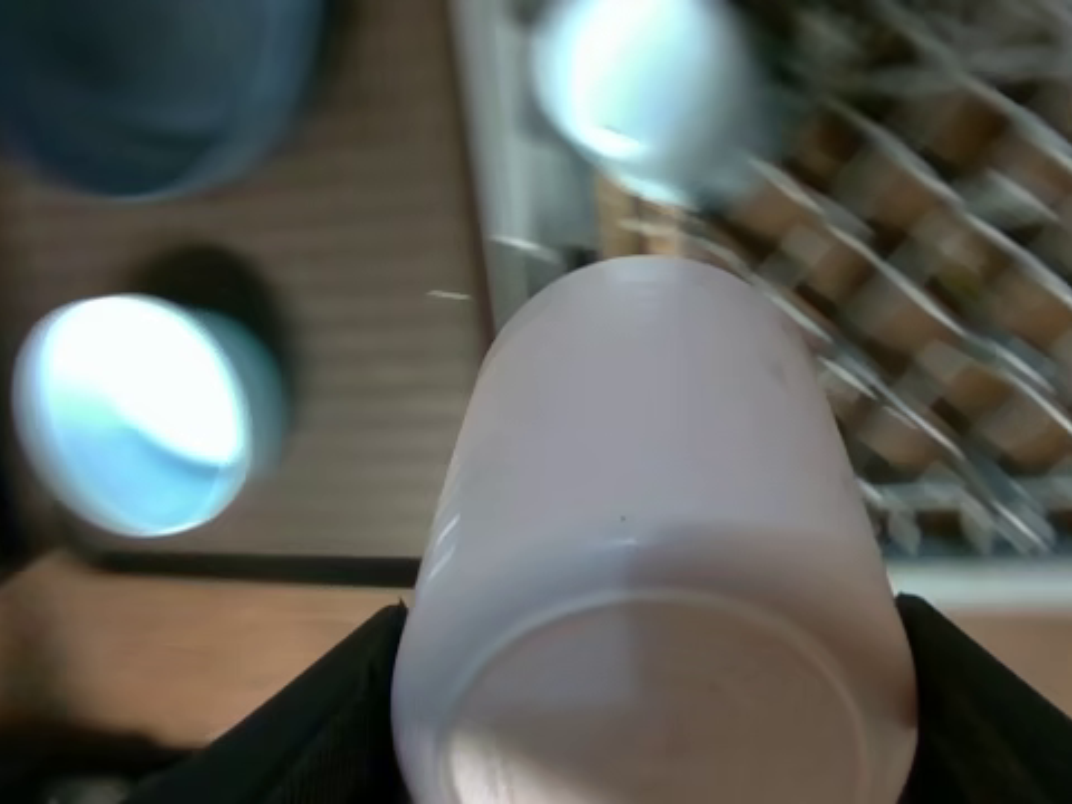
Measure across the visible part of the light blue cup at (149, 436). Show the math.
Physical size ≈ 12.2 cm
Opposite edges: (149, 298), (149, 537)
Size in the image = 537 − 298 = 239 px
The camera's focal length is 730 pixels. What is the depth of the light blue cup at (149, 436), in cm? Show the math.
Distance from the camera = focal length × physical size ÷ size in the image = 730 × 12.2 ÷ 239 = 37.3 cm
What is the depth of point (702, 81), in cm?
21.5
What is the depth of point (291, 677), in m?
0.077
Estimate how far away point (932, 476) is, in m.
0.318
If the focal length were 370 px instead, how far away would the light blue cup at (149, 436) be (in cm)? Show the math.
Distance from the camera = focal length × physical size ÷ size in the image = 370 × 12.2 ÷ 239 = 18.9 cm
